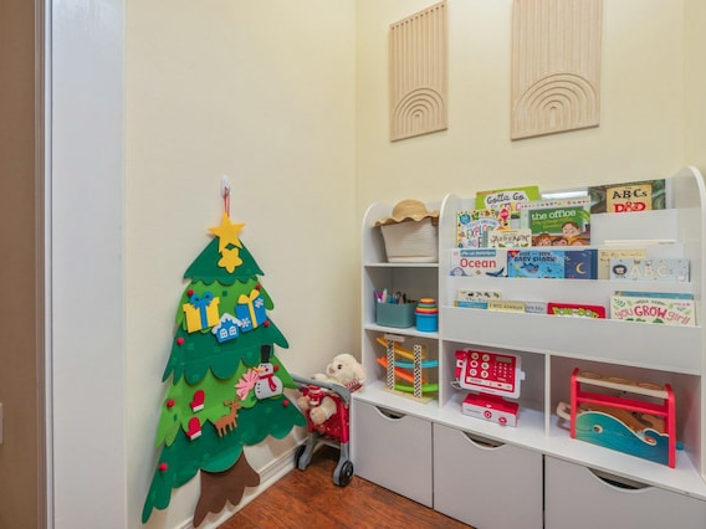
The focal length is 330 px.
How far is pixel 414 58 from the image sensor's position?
1749 millimetres

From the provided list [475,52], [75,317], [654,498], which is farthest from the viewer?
[475,52]

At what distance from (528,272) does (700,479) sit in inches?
30.0

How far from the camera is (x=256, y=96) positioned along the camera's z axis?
1408mm

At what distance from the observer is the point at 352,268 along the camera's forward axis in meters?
1.96

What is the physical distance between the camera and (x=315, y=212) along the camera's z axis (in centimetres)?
170

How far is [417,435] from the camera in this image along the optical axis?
4.36 feet

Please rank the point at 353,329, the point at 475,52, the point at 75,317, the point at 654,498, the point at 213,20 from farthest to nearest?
the point at 353,329 → the point at 475,52 → the point at 213,20 → the point at 654,498 → the point at 75,317

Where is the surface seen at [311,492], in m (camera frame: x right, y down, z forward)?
(-0.17, 0.96, 1.39)

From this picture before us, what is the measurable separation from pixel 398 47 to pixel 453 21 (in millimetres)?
305

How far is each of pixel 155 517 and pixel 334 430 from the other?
71 cm

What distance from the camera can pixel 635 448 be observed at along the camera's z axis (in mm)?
1041

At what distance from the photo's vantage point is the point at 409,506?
131 centimetres

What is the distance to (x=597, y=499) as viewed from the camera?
100cm

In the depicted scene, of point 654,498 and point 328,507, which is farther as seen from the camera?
point 328,507

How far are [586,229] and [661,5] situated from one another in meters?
0.90

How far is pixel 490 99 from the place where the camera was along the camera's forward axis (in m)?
1.55

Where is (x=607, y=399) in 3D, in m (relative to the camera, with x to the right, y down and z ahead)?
(0.90, 0.48, 1.13)

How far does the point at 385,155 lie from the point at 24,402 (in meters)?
1.75

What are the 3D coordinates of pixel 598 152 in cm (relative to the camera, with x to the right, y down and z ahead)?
(102, -47, 132)

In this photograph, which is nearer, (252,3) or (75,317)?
(75,317)

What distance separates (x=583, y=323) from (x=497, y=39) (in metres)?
1.34
